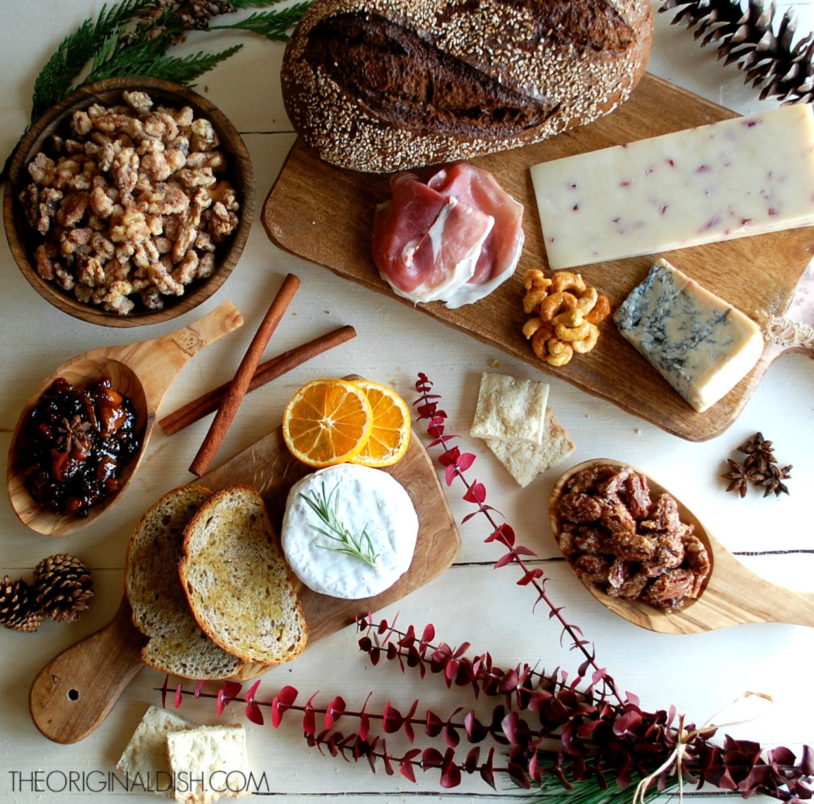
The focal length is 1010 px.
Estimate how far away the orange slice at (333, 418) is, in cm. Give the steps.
Edge pixels: (282, 422), (372, 422)
Physical span: about 6.7 cm
Span in pixels = 372 - 282 = 90 px
Depth = focal length * physical span / span in pixels = 1010 * 6.7 / 90 = 75.2 cm
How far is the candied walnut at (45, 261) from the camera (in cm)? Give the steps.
Edge pixels: (44, 243), (45, 280)
Physical span: about 2.6 cm
Span in pixels = sqrt((45 - 44)^2 + (280 - 243)^2) = 37 px
Depth = focal length * physical span / span in pixels = 1010 * 2.6 / 37 = 71.0 cm
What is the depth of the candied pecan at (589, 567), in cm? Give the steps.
Edge pixels: (573, 567), (610, 567)
Physical span: about 2.8 cm
Span in pixels = 610 - 573 = 37 px
Depth = focal length * physical span / span in pixels = 1010 * 2.8 / 37 = 76.4 cm
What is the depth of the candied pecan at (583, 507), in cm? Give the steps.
Edge pixels: (558, 507), (601, 507)
Physical span: about 3.2 cm
Span in pixels = 601 - 558 = 43 px
Depth = focal length * physical span / span in pixels = 1010 * 3.2 / 43 = 75.2 cm
